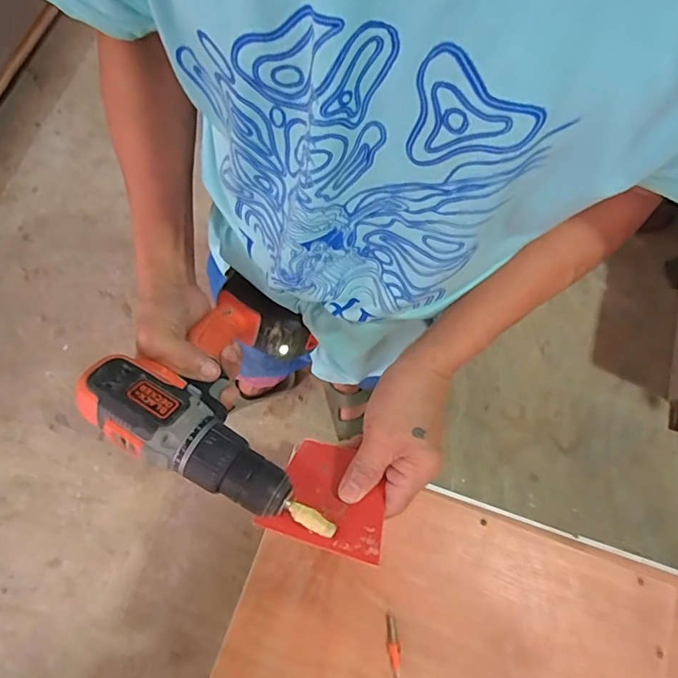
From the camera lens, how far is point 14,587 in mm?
1191

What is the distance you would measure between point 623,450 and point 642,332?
344 millimetres

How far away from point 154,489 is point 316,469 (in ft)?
3.299

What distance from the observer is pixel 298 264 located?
356mm

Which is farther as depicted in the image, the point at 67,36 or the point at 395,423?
the point at 67,36

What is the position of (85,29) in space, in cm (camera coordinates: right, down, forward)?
(-81.9, -100.1, 159.3)

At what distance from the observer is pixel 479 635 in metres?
0.607

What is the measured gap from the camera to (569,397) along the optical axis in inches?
55.17

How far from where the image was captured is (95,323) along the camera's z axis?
1410 mm

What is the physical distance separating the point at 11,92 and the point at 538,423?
1.795 metres

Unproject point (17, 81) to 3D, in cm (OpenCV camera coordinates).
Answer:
(-96.5, -77.4, 147.7)

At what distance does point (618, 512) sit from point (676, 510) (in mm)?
162

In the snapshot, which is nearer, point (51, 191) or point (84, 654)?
point (84, 654)

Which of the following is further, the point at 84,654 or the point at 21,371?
the point at 21,371

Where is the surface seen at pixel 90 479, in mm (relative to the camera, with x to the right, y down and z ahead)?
(-634, 355, 1281)

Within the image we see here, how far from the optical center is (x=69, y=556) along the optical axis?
122.6cm

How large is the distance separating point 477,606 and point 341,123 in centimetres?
58.6

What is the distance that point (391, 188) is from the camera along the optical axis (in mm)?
289

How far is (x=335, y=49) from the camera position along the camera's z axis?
206 millimetres

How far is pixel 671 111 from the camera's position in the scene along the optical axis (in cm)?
21.4

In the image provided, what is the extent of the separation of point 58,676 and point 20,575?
0.789 ft

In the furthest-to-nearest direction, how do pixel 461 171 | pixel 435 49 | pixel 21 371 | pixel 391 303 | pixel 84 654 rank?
pixel 21 371, pixel 84 654, pixel 391 303, pixel 461 171, pixel 435 49

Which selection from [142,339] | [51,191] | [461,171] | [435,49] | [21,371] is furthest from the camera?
[51,191]
